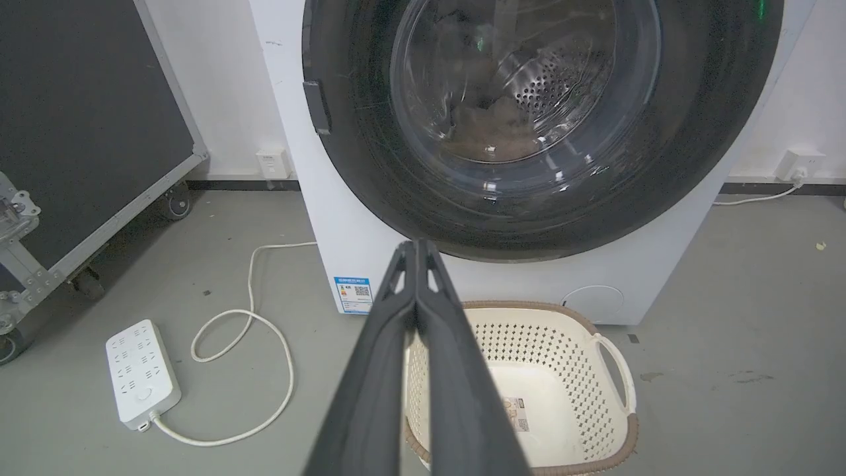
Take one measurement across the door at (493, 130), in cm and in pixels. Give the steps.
Actual size: about 48.2 cm
Endpoints: (316, 130), (740, 130)
Apparent size = 740 - 316 = 424 px
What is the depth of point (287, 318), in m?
0.724
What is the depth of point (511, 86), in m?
0.415
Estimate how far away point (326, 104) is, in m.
0.382
